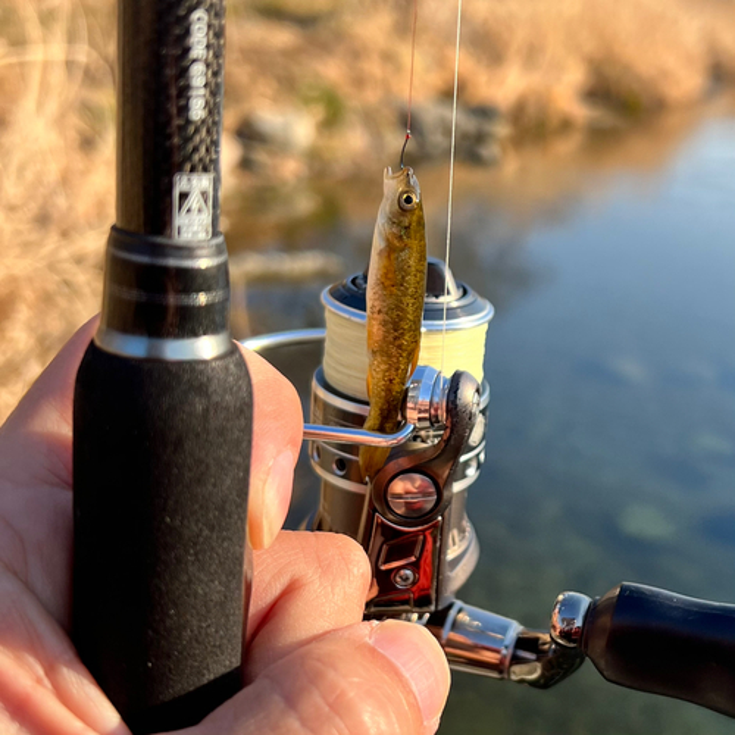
1. Confirm or deny: the yellow fishing line on spool at pixel (431, 340) is wider than 8 cm. Return a boolean.
false
2. Tell me the distance from the viewpoint to the yellow fishing line on spool at pixel (431, 340).
34.2 cm
